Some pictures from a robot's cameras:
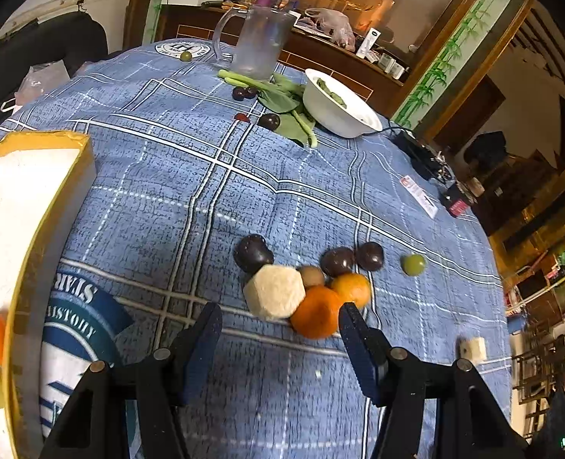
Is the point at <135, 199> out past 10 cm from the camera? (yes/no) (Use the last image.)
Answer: Yes.
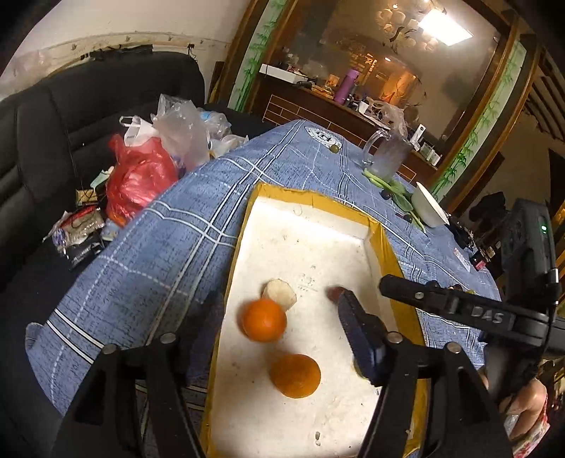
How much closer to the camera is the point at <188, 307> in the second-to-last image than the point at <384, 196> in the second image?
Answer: 34.4 cm.
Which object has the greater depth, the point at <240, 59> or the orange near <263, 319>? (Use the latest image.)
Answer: The point at <240, 59>.
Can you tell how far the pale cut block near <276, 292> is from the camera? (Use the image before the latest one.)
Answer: 13.2 cm.
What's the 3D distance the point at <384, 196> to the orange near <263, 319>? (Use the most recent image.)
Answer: 45.2 cm.
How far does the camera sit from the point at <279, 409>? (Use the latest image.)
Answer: 12.6 cm.
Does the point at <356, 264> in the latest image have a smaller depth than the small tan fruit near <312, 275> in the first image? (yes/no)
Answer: No.
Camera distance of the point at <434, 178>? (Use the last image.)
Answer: 105.0 cm.
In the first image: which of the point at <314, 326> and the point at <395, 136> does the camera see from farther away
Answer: The point at <395, 136>.
